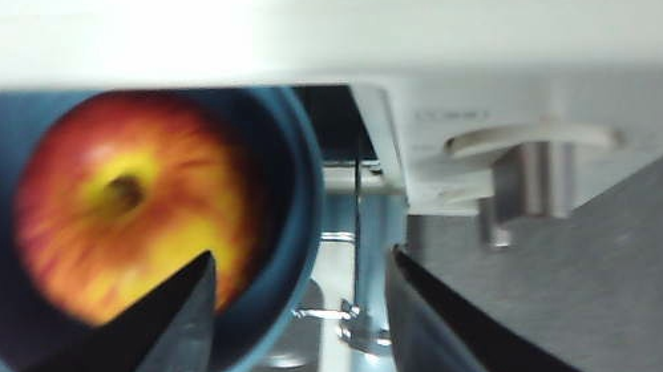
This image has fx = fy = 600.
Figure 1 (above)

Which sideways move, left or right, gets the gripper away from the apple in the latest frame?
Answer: right
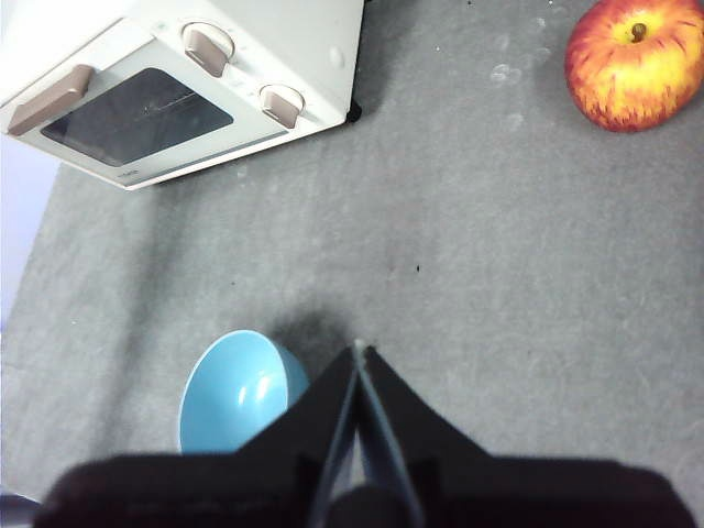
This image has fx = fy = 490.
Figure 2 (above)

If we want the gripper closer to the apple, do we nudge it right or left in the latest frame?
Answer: right
